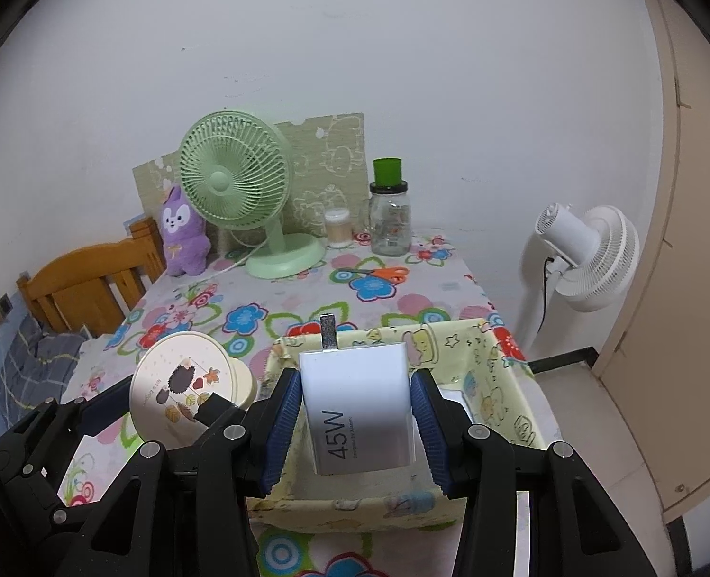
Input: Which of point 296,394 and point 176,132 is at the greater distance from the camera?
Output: Point 176,132
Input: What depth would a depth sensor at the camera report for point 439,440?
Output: Roughly 7.6 cm
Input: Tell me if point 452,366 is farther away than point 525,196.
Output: Nope
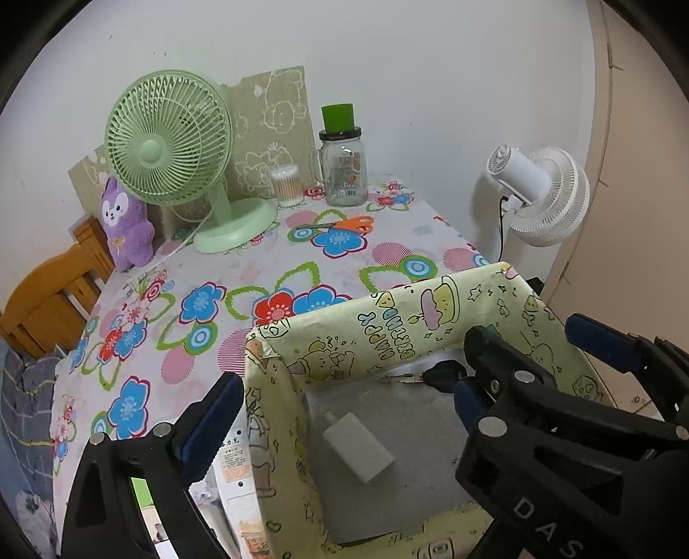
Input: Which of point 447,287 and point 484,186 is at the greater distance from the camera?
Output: Point 484,186
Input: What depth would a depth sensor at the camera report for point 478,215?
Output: Roughly 74.2 cm
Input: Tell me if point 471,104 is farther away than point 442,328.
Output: Yep
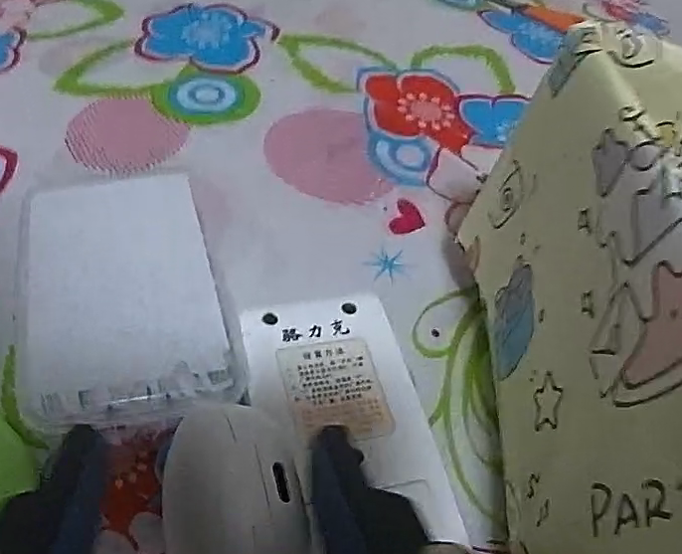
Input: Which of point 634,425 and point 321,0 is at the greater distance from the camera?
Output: Point 321,0
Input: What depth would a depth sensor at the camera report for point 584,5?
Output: Roughly 44.7 cm
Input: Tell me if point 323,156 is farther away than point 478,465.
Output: Yep
